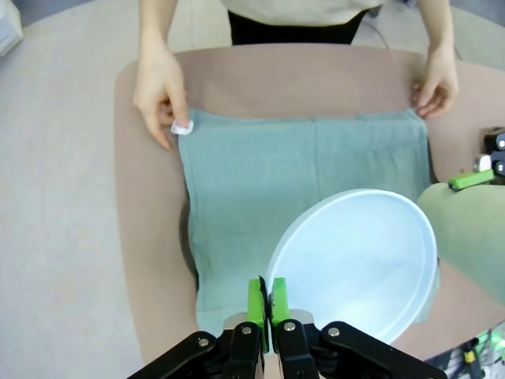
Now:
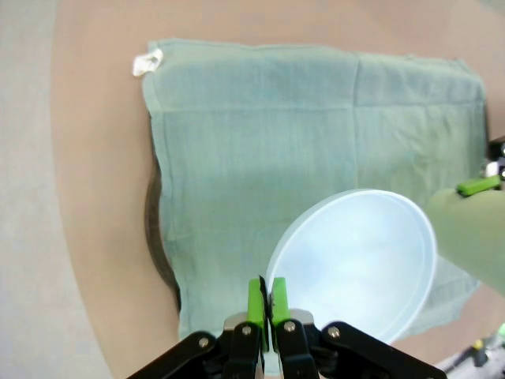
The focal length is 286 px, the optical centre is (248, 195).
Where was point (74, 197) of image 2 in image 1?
[132, 213]
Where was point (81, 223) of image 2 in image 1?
[136, 230]
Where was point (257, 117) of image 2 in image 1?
[250, 165]
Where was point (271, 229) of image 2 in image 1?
[260, 236]
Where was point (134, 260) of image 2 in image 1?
[169, 256]
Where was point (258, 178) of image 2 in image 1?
[251, 203]
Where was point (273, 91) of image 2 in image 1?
[260, 148]
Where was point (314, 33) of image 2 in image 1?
[290, 106]
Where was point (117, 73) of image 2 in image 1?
[163, 136]
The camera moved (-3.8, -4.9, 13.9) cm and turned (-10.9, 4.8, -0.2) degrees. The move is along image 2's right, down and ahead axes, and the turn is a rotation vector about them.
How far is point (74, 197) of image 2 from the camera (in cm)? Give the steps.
Match in image 1: (132, 213)
Lens distortion: too large to triangulate
Depth: about 23.0 cm
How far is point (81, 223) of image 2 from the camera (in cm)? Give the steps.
Match in image 1: (136, 230)
Lens distortion: too large to triangulate
Depth: about 23.4 cm
